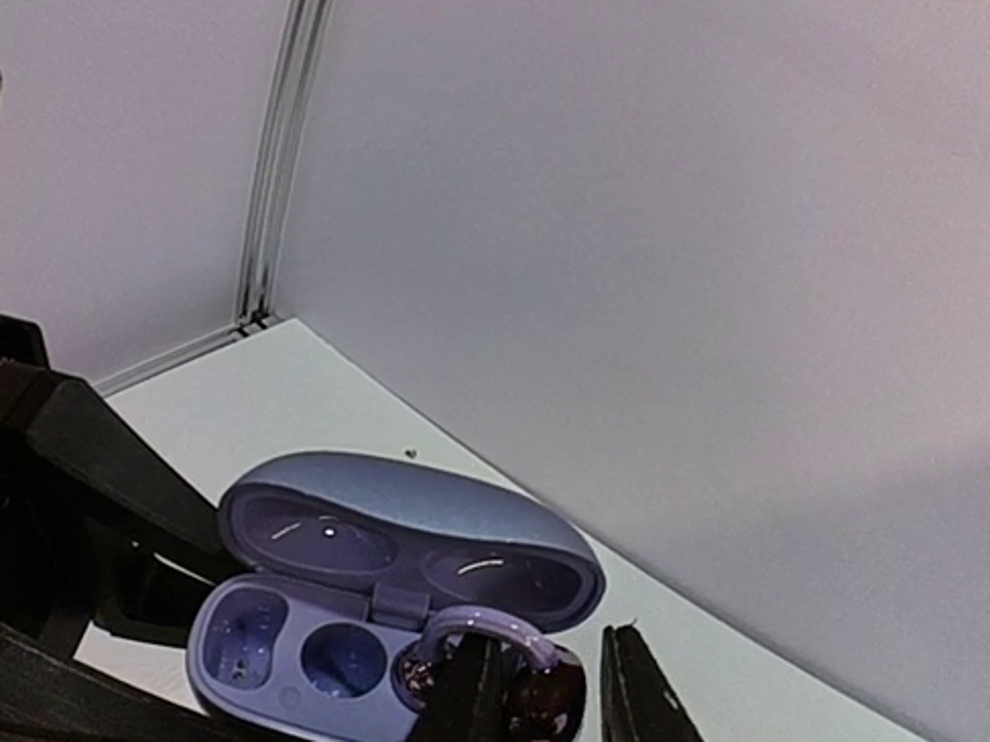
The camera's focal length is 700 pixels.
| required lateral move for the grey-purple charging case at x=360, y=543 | Left |
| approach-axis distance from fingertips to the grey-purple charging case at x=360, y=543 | 1cm |
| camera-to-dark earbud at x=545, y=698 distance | 8cm |
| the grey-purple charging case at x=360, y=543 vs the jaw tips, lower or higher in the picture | Higher |
